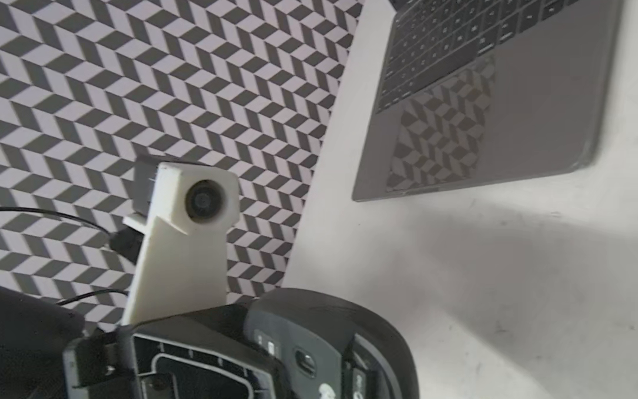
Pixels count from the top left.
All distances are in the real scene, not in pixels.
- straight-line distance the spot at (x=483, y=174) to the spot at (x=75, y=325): 26.2cm
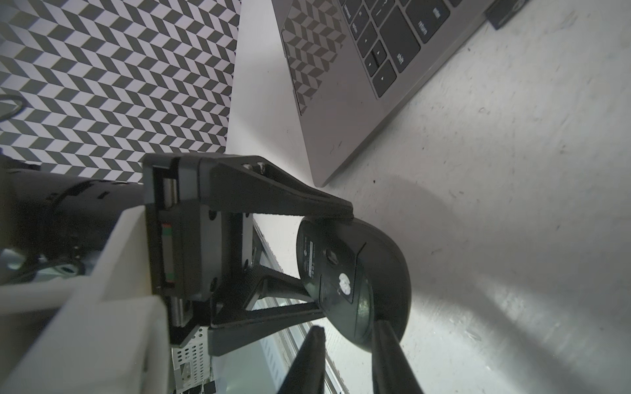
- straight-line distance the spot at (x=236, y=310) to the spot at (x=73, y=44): 56.4cm
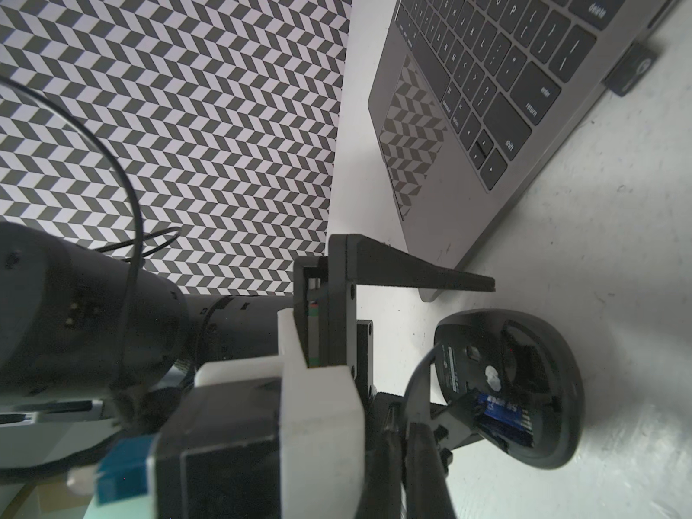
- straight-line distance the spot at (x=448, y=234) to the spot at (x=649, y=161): 10.4cm
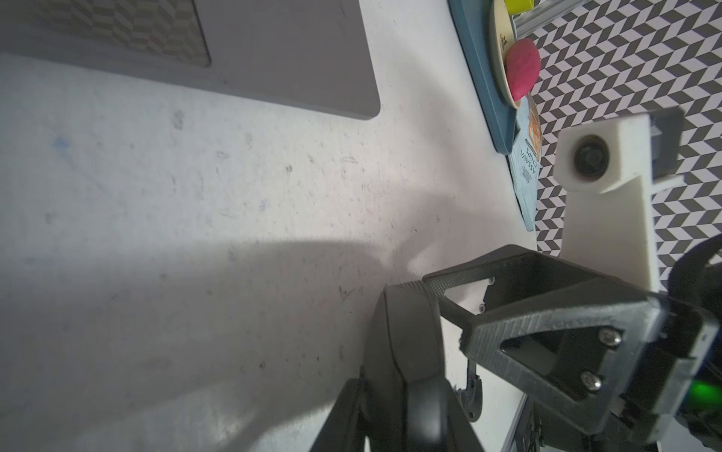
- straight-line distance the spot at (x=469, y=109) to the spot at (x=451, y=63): 5.8cm
